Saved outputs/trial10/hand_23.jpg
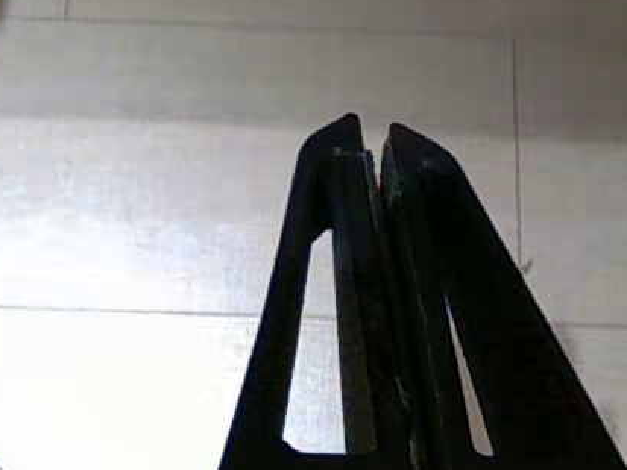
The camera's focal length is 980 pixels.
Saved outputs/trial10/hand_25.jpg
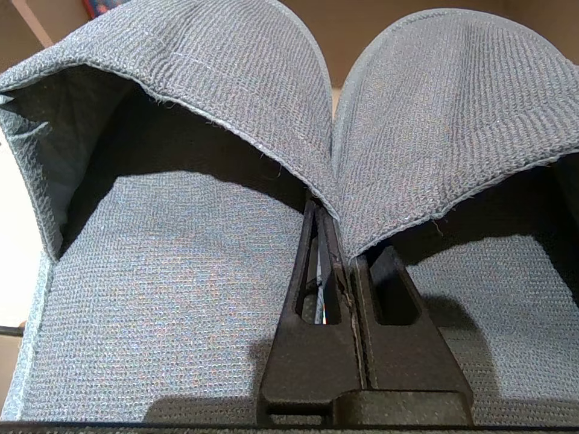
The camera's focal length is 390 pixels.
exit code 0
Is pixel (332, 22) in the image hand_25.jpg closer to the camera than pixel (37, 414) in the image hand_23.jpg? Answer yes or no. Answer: No.
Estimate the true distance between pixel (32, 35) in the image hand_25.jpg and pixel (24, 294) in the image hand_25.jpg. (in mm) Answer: 449 mm.
